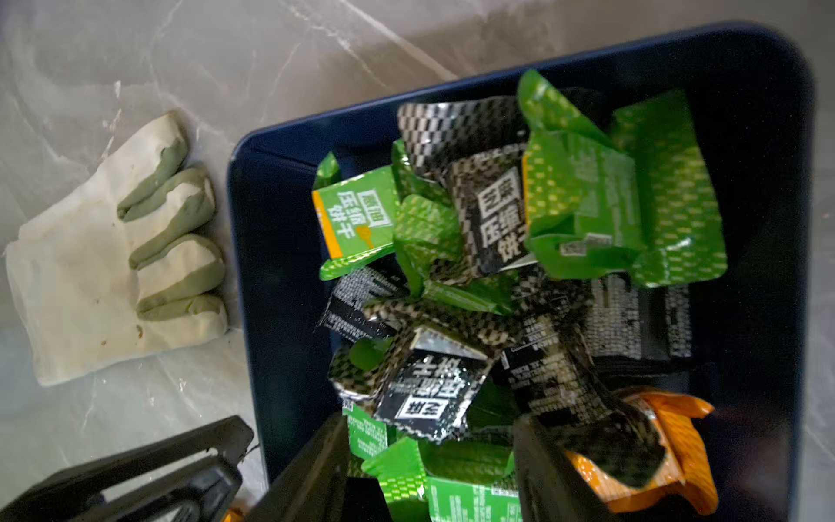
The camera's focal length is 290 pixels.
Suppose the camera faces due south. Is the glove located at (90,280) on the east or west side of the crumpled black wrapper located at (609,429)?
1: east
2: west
1: east
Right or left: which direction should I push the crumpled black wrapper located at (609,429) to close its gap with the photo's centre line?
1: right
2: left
2: left
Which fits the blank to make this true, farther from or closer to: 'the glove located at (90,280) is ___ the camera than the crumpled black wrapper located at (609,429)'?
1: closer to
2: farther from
2: farther from
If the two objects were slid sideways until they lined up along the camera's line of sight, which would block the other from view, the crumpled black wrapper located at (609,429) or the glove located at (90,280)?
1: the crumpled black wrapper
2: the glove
1: the crumpled black wrapper
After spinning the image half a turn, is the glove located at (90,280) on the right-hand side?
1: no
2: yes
2: yes
